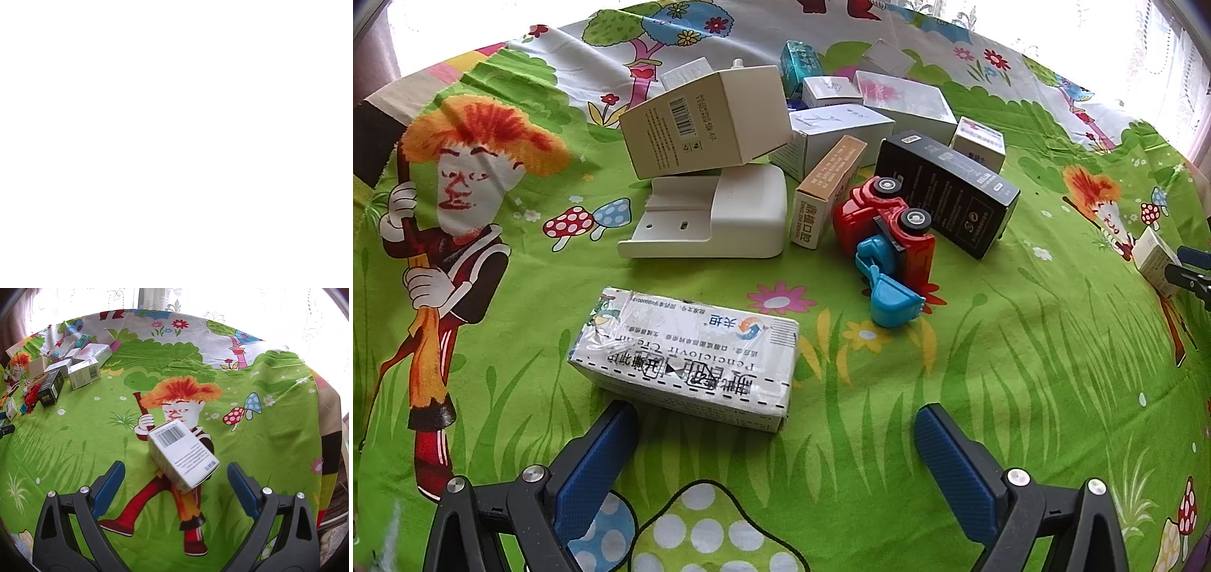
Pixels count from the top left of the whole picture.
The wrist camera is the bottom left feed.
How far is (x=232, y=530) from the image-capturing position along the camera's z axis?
93 mm

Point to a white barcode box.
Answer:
(182, 453)

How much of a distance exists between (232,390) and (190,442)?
12.7 cm

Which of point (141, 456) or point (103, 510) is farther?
point (141, 456)

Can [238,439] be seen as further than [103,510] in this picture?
Yes

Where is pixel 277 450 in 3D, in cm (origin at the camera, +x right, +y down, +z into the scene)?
(11.7, 3.1, 12.2)

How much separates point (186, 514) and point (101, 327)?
50.2cm

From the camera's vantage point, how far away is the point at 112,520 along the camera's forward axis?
0.333 feet

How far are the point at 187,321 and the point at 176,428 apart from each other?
12.55 inches

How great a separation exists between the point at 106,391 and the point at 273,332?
1.472ft

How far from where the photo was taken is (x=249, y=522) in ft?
0.30

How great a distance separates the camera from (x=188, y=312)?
284 mm

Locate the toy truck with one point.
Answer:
[31, 397]

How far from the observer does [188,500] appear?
13.0 cm

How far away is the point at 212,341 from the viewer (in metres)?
0.27

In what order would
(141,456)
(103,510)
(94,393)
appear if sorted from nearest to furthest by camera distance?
(103,510), (141,456), (94,393)

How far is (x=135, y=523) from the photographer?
0.10 metres

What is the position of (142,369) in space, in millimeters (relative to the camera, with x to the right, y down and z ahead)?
(-70, -112, 258)

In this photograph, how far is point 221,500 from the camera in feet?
0.42
